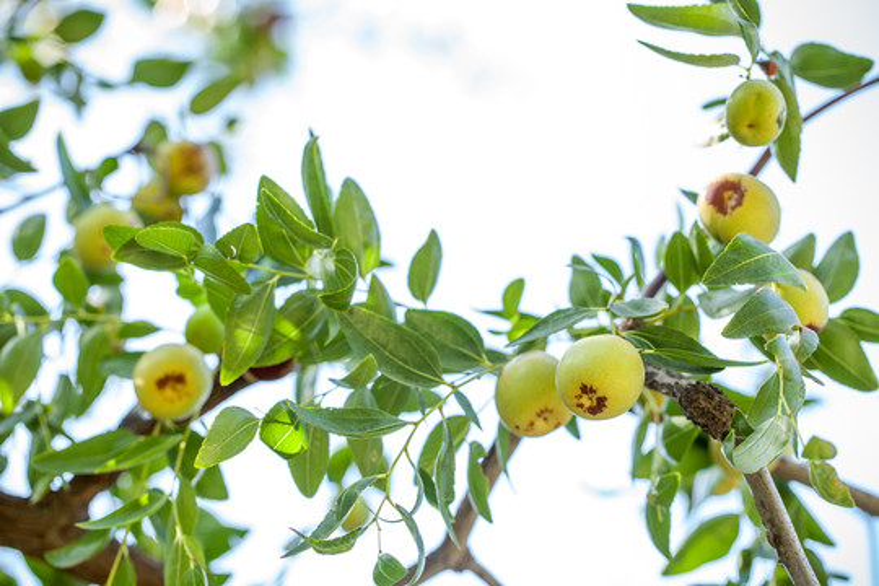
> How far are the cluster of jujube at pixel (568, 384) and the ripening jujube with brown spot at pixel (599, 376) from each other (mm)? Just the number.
14
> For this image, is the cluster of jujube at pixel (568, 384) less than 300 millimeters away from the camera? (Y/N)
N.
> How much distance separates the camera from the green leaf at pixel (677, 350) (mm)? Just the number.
454
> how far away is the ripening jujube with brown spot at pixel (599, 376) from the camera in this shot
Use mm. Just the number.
453
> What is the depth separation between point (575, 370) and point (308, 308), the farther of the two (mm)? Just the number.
69
